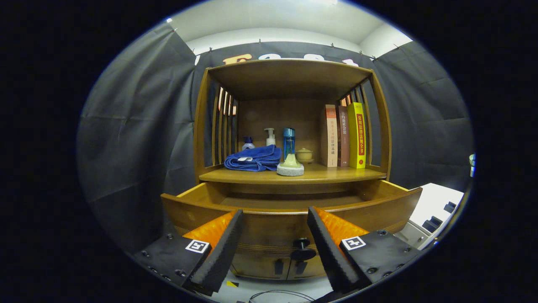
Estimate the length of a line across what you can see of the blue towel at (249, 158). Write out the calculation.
True size ≈ 19.2 cm
Opposite edges: (225, 160), (280, 157)
Size in pixels = √((280 − 225)² + (160 − 157)²) = 55 px
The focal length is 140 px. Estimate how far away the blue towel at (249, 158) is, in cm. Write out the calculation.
Distance = focal length × true size / size in pixels = 140 × 19.2 / 55 = 48.9 cm
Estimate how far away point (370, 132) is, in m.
0.402
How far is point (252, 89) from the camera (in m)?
0.555
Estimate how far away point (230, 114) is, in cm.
59.4
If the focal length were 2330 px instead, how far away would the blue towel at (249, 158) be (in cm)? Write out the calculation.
Distance = focal length × true size / size in pixels = 2330 × 19.2 / 55 = 813.4 cm
